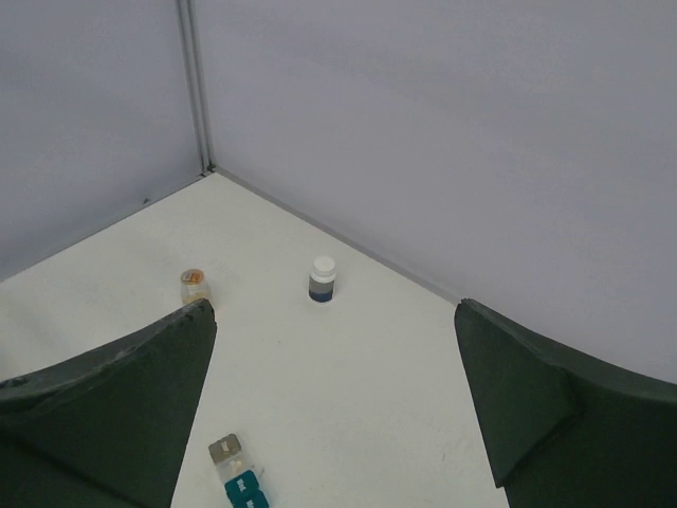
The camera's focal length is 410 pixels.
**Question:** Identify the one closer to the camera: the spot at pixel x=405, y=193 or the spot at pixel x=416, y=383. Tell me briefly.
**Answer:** The spot at pixel x=416, y=383.

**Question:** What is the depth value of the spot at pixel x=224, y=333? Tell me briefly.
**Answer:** I'd say 71.9 centimeters.

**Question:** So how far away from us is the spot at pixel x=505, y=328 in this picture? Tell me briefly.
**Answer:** 11.0 centimeters or so.

